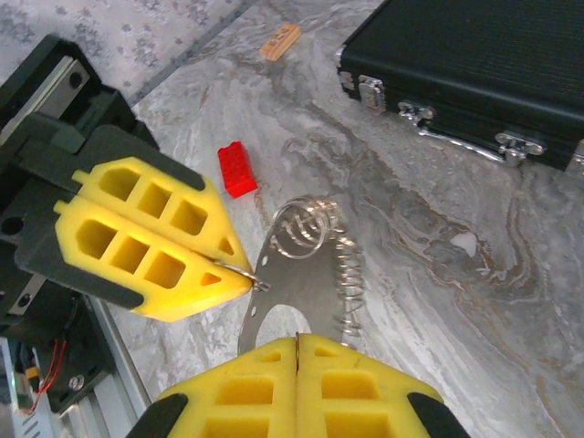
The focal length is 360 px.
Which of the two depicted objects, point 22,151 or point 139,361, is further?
point 139,361

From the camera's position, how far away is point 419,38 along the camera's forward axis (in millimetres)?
332

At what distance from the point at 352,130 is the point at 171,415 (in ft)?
1.215

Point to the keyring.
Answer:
(242, 272)

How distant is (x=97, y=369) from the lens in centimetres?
34.6

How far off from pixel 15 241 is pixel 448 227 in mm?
294

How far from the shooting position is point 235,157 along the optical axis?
1.323 ft

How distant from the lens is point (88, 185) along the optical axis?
11.1 centimetres

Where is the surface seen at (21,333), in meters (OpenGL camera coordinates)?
(-0.265, -0.111, -0.344)

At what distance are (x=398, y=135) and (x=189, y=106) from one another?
0.315m

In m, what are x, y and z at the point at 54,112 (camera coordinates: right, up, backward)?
(-0.086, 0.039, -0.127)

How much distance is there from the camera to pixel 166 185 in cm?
11.9

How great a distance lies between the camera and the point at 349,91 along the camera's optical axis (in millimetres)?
390

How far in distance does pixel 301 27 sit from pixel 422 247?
39.2 centimetres

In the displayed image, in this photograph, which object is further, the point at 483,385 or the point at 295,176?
the point at 295,176

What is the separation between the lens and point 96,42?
539mm

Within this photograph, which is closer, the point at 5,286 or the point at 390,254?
the point at 5,286

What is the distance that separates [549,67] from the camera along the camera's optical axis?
26.8 cm
